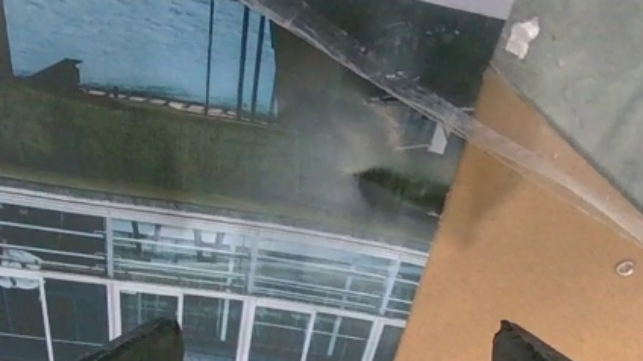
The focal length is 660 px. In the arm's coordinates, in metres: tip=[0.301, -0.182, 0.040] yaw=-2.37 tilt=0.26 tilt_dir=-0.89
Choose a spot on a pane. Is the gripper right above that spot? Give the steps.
Pane: pixel (279, 329)
Spot straight below the gripper: (335, 262)
Offset right in the image ~ -0.017 m
Offset up in the image ~ -0.024 m
Image right, in the arm's axes = (cos(yaw), sin(yaw)) = (cos(-2.37), sin(-2.37)) = (-0.717, -0.697)
Image up, in the arm's axes = (-sin(yaw), cos(yaw)) = (0.697, -0.717)
Move = offset right * image right + offset up * image up = -0.017 * (-0.717, -0.697) + (-0.024) * (0.697, -0.717) = (-0.005, 0.029) m
Goal = tip + move = (0.301, -0.182) + (-0.005, 0.029) = (0.296, -0.153) m
Distance to move = sqrt((-0.005)**2 + 0.029**2) = 0.029 m
Lined up (within 0.02 m)? 0.029 >= 0.02, so no
